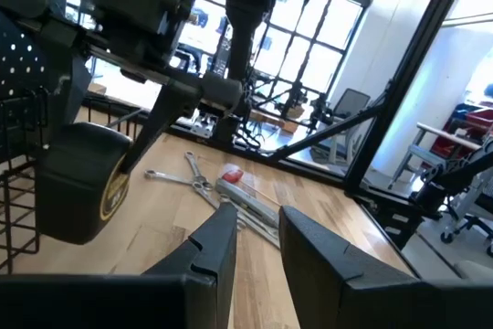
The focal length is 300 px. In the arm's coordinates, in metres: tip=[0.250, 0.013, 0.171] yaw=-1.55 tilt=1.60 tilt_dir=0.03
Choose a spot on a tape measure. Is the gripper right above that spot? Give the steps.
Tape measure: pixel (81, 183)
Where the gripper would land: below the picture
Gap right in the picture: about -0.103 m
Gap up in the picture: about 0.093 m
Picture right, in the arm's axes = (cos(yaw), sin(yaw)) = (cos(-1.55), sin(-1.55)) = (0.021, -1.000)
Picture up, in the arm's axes = (-sin(yaw), cos(yaw)) = (1.000, 0.021)
Move = gap right * picture right + gap up * picture up = -0.103 * (0.021, -1.000) + 0.093 * (1.000, 0.021) = (0.091, 0.105) m
New position = tip + move = (0.250, 0.013) + (0.091, 0.105) = (0.341, 0.118) m
Distance to move = sqrt(0.091^2 + 0.105^2) = 0.139 m
Lined up (within 0.02 m)? 0.139 >= 0.02, so no
